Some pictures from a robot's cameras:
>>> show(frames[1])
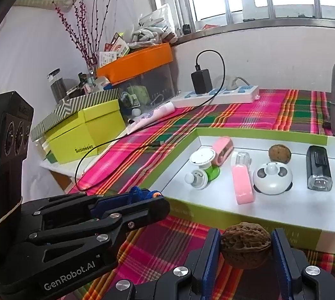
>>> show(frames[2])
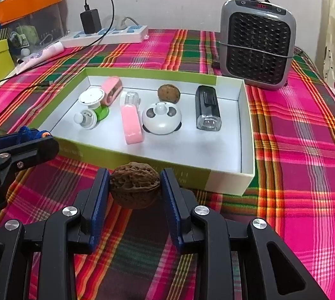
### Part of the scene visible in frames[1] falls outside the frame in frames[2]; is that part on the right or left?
Left

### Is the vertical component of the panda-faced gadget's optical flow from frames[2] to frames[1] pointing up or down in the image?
Down

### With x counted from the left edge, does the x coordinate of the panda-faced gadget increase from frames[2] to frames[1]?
Yes

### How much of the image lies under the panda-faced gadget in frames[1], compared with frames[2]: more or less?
Less

